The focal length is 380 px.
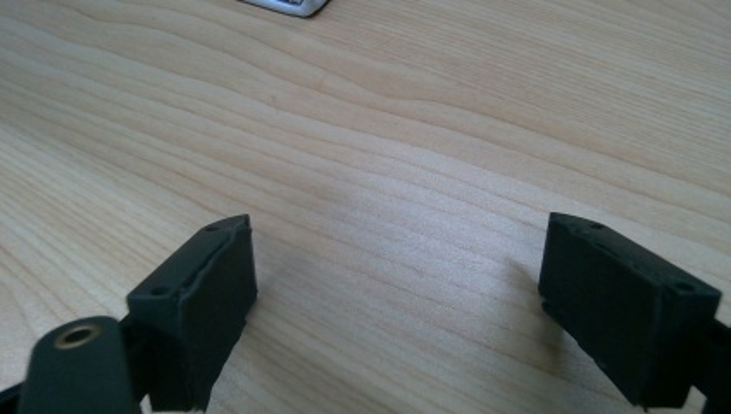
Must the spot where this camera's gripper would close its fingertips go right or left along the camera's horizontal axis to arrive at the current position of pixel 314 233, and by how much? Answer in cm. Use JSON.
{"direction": "left", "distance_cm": 2.6}

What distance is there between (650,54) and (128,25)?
0.24 metres

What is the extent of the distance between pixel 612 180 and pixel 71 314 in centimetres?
18.4

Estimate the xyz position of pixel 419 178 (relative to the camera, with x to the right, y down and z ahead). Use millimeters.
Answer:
(20, -10, 135)

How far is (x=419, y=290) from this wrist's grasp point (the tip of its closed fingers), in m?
0.02

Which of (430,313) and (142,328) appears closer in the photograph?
(142,328)

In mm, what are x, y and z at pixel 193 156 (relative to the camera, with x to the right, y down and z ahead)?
(-64, -19, 141)

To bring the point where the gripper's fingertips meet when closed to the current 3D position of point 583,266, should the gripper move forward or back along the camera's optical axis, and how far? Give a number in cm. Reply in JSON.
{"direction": "back", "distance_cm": 3.4}

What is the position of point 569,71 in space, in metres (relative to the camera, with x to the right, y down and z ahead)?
(0.087, -0.057, 0.158)

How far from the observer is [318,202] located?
0.431ft

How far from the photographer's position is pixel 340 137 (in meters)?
0.14

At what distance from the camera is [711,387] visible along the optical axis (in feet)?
0.20

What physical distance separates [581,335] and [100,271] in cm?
13.8

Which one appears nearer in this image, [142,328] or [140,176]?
[142,328]

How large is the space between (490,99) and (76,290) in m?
0.16

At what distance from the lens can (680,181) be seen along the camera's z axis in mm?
131

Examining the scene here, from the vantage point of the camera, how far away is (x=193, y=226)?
0.420 feet

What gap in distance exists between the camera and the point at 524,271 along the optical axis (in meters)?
0.12

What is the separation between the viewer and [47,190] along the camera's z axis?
0.441ft

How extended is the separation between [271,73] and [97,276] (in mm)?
100

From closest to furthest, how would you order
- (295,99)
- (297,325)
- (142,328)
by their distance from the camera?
1. (142,328)
2. (297,325)
3. (295,99)

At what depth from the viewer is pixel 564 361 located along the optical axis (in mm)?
107

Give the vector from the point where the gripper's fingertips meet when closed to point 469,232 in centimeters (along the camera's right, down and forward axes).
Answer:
(2.6, 0.2, 1.3)

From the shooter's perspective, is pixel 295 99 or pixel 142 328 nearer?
pixel 142 328

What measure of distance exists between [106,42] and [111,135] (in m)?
0.06

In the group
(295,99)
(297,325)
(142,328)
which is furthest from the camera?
(295,99)

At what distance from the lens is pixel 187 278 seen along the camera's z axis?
0.07 m
